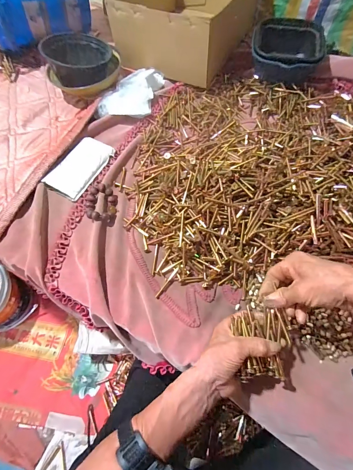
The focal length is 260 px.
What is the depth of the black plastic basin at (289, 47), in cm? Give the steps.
Endpoints: (251, 51), (326, 51)
Actual size: about 20.2 cm
Size in pixels = 326 - 251 = 75 px
Distance from the camera = focal length * actual size / size in pixels = 260 * 20.2 / 75 = 70.0 cm
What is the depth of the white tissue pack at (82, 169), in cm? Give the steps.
Endpoints: (99, 141), (57, 192)
Actual size: about 15.2 cm
Size in pixels = sqrt((99 - 57)^2 + (192 - 141)^2) = 66 px
Distance from the camera = focal length * actual size / size in pixels = 260 * 15.2 / 66 = 59.9 cm
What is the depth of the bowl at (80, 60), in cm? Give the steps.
Endpoints: (38, 49), (112, 49)
Actual size: about 19.2 cm
Size in pixels = 112 - 38 = 74 px
Distance from the camera = focal length * actual size / size in pixels = 260 * 19.2 / 74 = 67.5 cm
